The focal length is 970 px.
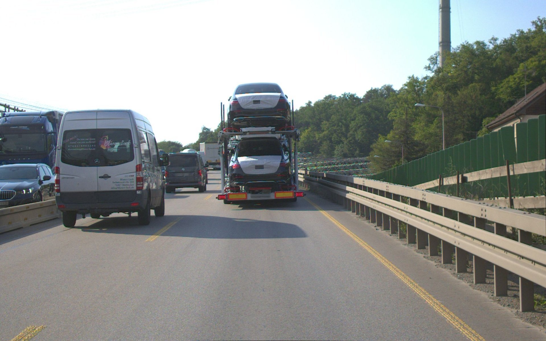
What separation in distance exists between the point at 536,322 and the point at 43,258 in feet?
28.1

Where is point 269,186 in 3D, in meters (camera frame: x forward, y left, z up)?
(29.82, 0.06, -0.59)

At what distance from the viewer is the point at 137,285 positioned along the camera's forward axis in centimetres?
1144

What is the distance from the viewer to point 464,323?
887 centimetres

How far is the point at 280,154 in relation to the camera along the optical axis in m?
28.2

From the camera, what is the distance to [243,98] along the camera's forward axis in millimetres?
28144

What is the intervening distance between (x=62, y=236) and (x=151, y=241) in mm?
2466

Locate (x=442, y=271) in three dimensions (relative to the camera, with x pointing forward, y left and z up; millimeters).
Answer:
(12719, -2235, -1355)

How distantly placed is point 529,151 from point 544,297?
609cm

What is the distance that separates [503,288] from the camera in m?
10.3

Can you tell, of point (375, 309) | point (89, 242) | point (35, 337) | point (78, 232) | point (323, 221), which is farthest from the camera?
point (323, 221)

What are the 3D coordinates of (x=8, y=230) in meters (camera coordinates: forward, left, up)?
(19.92, 5.38, -1.29)

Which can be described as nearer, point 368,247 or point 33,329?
point 33,329

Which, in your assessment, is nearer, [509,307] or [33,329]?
[33,329]

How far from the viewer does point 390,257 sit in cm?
1442

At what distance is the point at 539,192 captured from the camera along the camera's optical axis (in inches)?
594

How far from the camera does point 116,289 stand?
11222 mm

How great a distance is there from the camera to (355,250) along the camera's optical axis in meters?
15.4

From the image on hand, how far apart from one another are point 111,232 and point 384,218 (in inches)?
230

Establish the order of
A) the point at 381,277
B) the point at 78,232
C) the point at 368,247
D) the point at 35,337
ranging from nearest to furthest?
the point at 35,337 → the point at 381,277 → the point at 368,247 → the point at 78,232

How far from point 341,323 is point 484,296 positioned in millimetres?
2361

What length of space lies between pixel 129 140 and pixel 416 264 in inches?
356

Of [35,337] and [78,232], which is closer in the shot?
[35,337]
